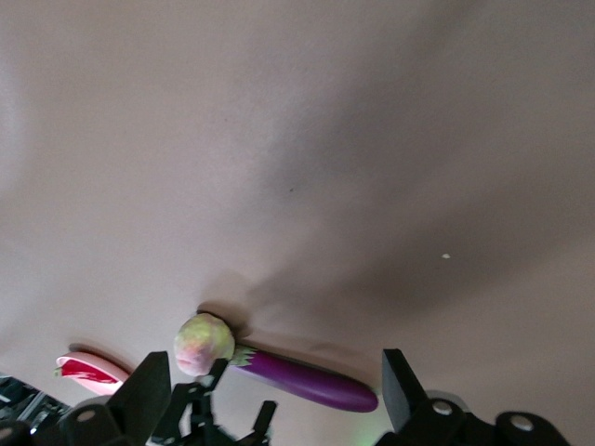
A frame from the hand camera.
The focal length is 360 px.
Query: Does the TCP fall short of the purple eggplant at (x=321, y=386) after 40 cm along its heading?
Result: no
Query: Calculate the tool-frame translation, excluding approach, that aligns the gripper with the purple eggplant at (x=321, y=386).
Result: right: 4.1 cm, down: 18.3 cm
